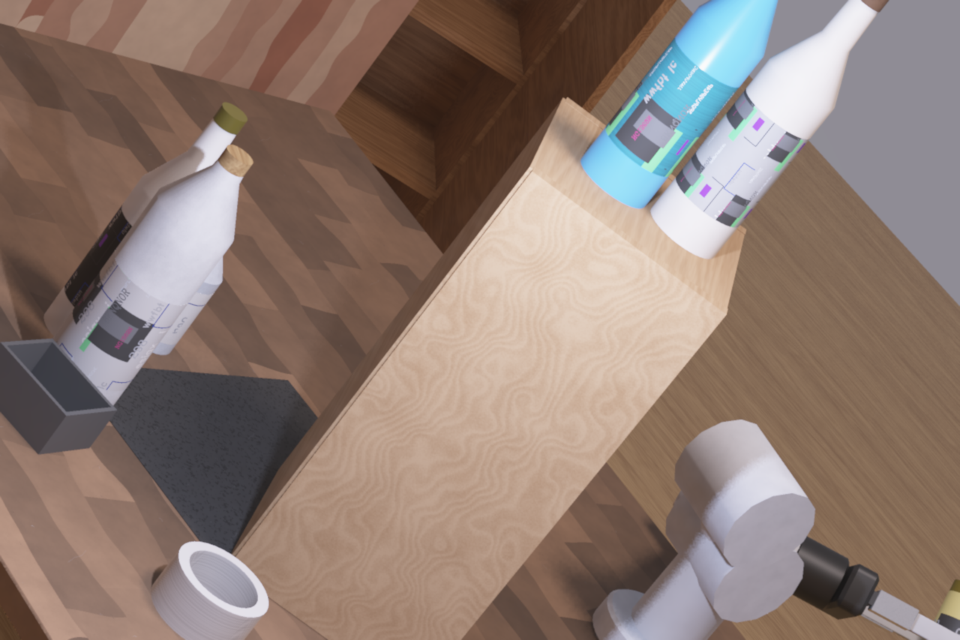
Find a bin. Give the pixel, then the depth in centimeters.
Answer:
[49,397], 294.0 centimeters

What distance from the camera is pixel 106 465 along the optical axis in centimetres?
301.4

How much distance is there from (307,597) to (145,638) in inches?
9.25

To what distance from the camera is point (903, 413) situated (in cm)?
697.8

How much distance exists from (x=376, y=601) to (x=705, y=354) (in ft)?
11.639

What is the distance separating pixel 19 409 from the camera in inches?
116.47

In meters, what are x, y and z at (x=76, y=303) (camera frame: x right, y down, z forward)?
(-0.410, -0.016, 3.144)

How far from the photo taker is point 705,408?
6233mm

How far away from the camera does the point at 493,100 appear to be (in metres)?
4.798

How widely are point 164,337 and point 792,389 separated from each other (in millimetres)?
3535

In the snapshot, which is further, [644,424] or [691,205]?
[644,424]

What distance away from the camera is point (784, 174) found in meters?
7.902

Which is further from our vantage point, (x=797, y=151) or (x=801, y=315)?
(x=801, y=315)

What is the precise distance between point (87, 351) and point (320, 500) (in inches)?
10.94

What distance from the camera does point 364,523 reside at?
116.61 inches

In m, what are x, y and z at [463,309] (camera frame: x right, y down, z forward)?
(-0.015, -0.010, 2.874)

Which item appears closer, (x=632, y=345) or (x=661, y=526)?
(x=632, y=345)

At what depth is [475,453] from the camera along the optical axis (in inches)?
114.97
